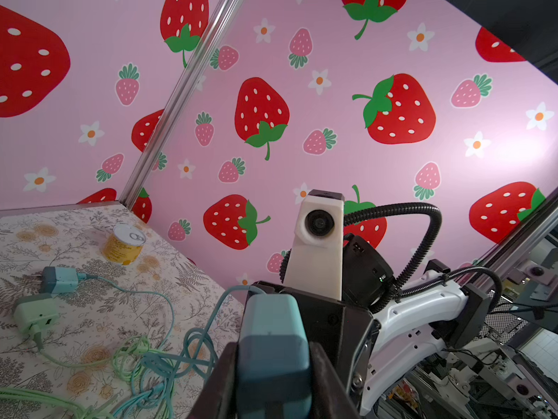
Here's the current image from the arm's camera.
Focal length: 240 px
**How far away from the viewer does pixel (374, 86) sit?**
Approximately 66.5 cm.

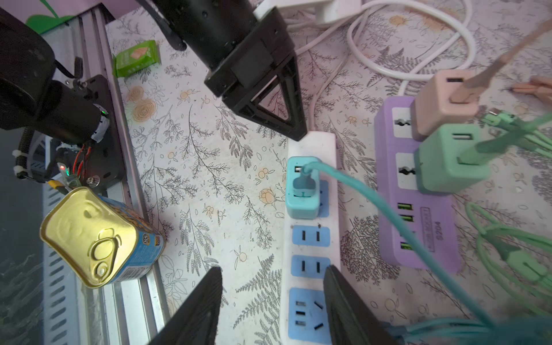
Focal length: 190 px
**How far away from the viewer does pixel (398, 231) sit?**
Approximately 16.5 cm.

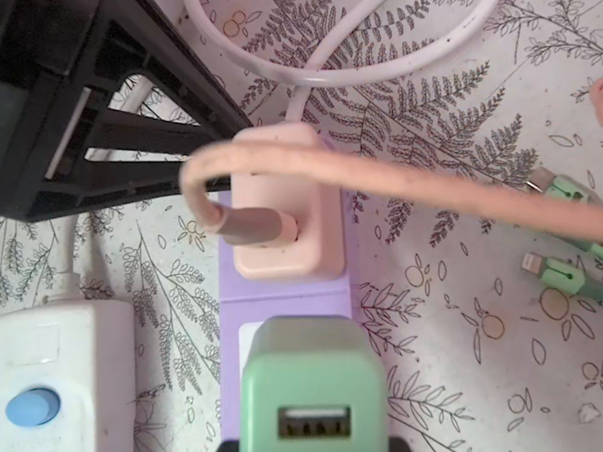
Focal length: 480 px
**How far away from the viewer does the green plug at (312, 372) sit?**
Approximately 7.6 cm.

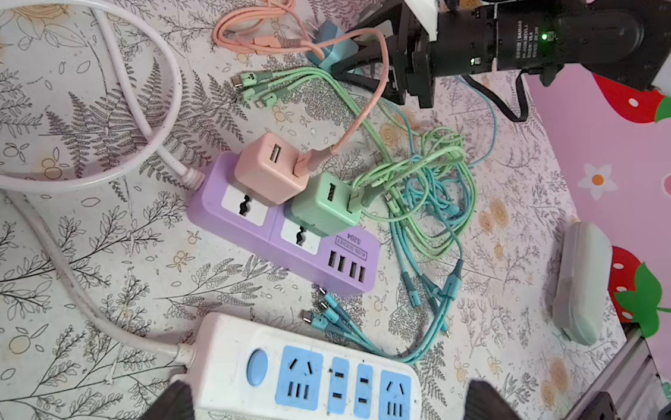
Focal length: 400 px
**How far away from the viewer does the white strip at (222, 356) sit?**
Approximately 25.7 cm.

